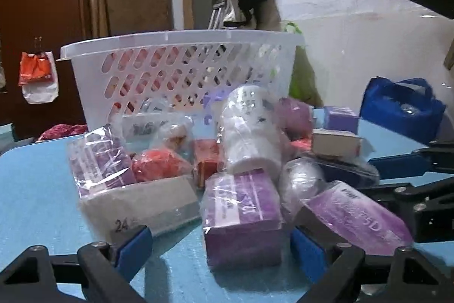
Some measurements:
Ignore everything else; how wide is the purple box at [242, 222]? Answer: Looks like 3.9 cm.
How far is the purple packet at [99, 161] from where the picture was taken? Answer: About 19.0 cm.
distance camera the white lattice basket Answer: Looks like 26.0 cm.
How far does the camera sit from the blue bag at [423, 121]? Answer: The blue bag at [423, 121] sits about 55.2 cm away.
